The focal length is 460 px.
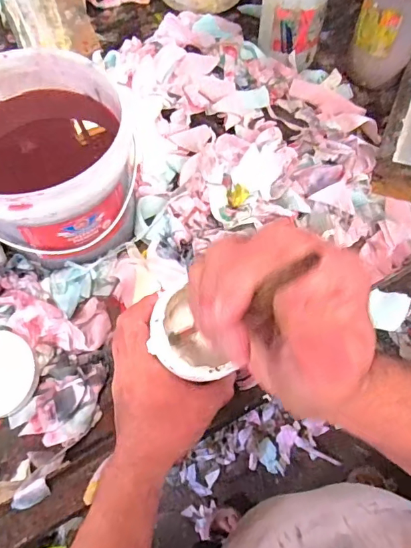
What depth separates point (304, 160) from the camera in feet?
2.089

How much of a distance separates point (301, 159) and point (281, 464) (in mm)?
1014

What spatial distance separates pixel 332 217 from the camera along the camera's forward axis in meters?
0.603

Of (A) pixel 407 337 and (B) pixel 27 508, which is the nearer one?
(B) pixel 27 508

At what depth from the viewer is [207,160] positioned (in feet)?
2.026

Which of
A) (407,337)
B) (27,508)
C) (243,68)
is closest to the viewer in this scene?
(27,508)

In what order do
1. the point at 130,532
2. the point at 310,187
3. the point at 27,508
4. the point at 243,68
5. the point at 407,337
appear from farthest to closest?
the point at 407,337 > the point at 243,68 > the point at 310,187 > the point at 27,508 > the point at 130,532

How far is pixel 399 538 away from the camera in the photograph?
0.339 m

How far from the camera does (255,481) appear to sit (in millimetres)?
1330

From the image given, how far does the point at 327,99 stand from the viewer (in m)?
0.696

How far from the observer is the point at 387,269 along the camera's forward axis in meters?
0.599

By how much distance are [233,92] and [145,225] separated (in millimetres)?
252

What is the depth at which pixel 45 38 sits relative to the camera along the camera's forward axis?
29.57 inches

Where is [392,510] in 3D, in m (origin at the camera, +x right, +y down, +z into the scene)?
(0.157, 0.198, 0.381)

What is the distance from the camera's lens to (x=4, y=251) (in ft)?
1.754

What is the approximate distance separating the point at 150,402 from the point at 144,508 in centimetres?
8.6

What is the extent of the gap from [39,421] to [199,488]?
0.936 m

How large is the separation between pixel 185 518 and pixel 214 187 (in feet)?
3.515

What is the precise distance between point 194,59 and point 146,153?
0.580 ft

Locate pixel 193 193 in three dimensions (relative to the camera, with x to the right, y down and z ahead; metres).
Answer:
(-0.015, -0.103, 0.595)

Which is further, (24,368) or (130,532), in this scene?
(24,368)

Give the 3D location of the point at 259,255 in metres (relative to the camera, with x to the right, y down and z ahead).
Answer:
(0.023, -0.008, 0.200)

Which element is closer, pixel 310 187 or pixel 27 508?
pixel 27 508
